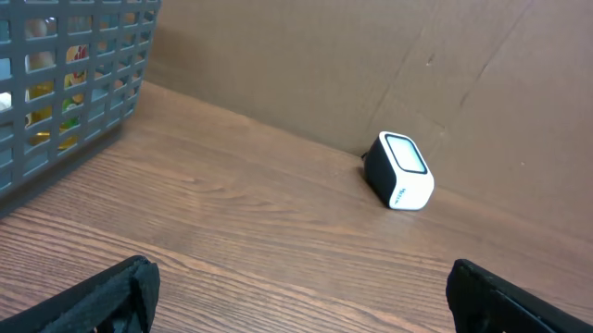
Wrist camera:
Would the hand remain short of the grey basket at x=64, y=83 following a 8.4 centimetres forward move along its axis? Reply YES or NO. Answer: YES
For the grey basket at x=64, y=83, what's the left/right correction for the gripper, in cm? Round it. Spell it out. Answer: Left: nineteen centimetres
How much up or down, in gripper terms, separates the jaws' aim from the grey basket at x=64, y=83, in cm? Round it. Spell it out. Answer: Up: three centimetres
